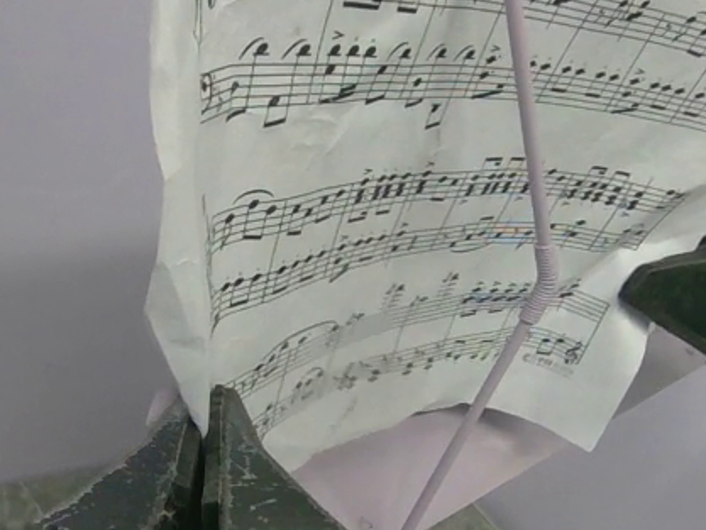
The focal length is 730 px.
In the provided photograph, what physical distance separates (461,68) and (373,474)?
0.122 m

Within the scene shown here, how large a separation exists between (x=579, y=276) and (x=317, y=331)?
9.8 centimetres

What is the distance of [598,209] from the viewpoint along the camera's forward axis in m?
0.219

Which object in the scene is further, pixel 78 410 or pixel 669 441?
pixel 669 441

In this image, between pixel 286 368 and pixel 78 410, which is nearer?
pixel 286 368

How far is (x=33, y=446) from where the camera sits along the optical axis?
2.140 feet

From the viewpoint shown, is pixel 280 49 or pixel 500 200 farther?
pixel 500 200

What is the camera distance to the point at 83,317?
0.609 m

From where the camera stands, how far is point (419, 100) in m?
0.158

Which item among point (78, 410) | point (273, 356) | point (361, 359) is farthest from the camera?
point (78, 410)

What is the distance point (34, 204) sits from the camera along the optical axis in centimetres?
52.2

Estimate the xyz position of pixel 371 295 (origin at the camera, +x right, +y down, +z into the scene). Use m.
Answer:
(0.004, 0.008, 0.184)

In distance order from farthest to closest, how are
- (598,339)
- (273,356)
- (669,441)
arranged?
(669,441), (598,339), (273,356)

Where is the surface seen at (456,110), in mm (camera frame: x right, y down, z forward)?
(22, -33, 167)

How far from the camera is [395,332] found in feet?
0.652

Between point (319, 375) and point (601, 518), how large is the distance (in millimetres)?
867

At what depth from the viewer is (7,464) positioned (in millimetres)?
643

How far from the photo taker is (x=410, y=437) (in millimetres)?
239

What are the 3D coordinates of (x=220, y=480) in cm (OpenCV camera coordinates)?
(-1.7, 2.7, 9.1)

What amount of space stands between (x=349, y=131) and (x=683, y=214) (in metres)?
0.130

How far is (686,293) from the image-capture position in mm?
237

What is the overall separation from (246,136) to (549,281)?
0.388 feet
